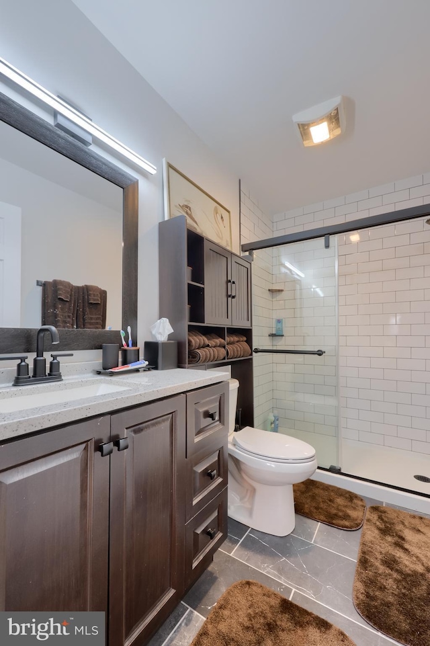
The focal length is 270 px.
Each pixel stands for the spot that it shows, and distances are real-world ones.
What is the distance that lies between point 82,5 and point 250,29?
806mm

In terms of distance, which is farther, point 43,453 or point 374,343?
point 374,343

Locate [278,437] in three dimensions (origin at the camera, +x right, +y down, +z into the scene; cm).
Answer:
(42, 75, 179)

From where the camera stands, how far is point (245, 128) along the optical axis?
2.02 metres

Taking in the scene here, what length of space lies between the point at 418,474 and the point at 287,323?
5.30 ft

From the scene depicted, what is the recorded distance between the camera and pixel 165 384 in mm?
1011

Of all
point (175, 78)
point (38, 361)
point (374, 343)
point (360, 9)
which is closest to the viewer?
point (38, 361)

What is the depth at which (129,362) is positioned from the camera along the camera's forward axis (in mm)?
1398

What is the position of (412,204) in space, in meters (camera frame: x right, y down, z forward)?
(1.89, -1.13, 2.62)

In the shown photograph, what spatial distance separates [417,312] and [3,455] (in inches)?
124

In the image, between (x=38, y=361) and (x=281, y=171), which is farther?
(x=281, y=171)

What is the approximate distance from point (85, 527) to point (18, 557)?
150 millimetres

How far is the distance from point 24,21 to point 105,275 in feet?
3.38

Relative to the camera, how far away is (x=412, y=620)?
3.66ft

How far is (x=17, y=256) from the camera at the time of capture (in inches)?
42.6

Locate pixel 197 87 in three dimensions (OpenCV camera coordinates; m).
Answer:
(-0.11, -1.45, 1.69)

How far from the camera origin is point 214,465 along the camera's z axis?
124 centimetres

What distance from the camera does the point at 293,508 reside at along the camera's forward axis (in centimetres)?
173

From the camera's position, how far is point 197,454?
3.63 feet

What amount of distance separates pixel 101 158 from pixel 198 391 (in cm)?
124

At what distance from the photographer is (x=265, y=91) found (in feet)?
5.62

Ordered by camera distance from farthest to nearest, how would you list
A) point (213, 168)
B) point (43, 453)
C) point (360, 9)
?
point (213, 168) → point (360, 9) → point (43, 453)

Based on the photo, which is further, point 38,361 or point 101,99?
point 101,99
